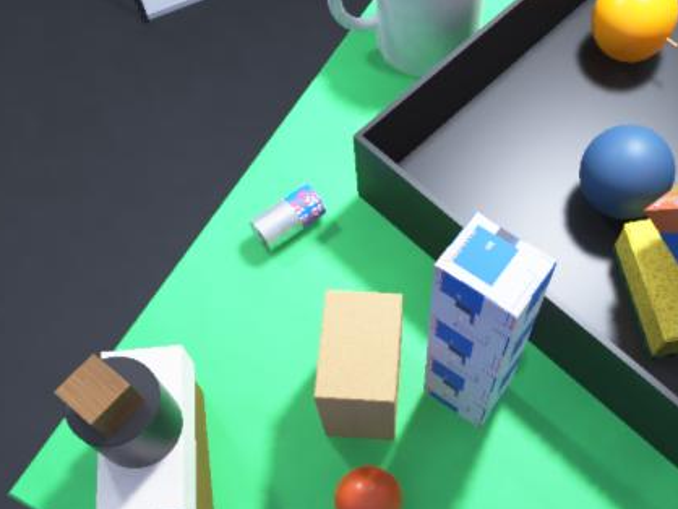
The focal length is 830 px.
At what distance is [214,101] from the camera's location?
1.748 metres

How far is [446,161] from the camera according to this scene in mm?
636

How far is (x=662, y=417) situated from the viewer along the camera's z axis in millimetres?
488

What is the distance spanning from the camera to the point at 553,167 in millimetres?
628

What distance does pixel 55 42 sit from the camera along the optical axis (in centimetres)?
183.9

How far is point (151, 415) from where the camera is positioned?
41.5 centimetres

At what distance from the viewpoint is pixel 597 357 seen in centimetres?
50.2

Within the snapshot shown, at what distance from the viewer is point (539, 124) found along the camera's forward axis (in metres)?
0.647

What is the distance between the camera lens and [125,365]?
1.405ft
